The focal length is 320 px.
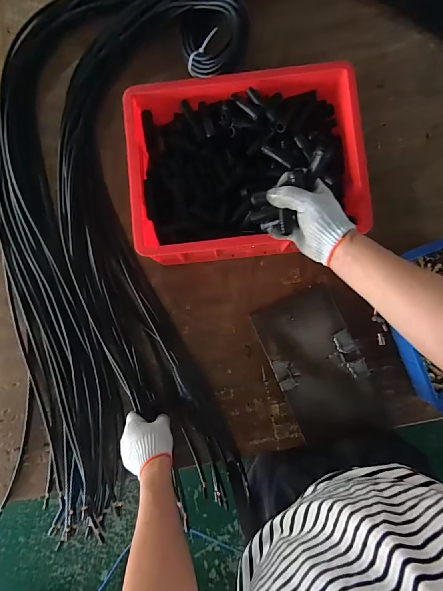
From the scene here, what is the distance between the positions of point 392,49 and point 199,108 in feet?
1.517

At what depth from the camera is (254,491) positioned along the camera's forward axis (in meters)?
0.669

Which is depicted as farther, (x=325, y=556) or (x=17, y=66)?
(x=17, y=66)

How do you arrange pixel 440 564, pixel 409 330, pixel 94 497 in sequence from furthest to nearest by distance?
pixel 94 497 → pixel 409 330 → pixel 440 564

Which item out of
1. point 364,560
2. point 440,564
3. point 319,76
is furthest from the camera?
point 319,76

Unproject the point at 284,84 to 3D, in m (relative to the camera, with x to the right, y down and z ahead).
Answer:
(0.115, -0.382, 0.579)

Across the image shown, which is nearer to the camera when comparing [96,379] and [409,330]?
[409,330]

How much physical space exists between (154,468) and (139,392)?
15.8 cm

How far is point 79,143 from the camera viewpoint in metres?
0.678

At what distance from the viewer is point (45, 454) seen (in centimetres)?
66.9

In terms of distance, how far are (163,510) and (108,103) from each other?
0.769 metres

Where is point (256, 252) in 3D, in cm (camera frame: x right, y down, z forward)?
(7.3, -9.1, 67.3)

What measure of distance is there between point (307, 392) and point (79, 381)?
46.8 cm

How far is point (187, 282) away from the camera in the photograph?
683 millimetres

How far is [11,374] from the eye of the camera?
2.238ft

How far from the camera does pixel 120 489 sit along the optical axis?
66.3cm

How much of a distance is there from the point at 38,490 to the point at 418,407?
800 mm

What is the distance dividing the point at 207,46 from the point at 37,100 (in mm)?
382

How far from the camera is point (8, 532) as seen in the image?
4.421ft

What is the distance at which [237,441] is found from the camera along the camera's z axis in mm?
665

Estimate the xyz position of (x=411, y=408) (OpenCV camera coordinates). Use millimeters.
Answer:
(396, 237, 669)

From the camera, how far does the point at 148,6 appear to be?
2.137ft
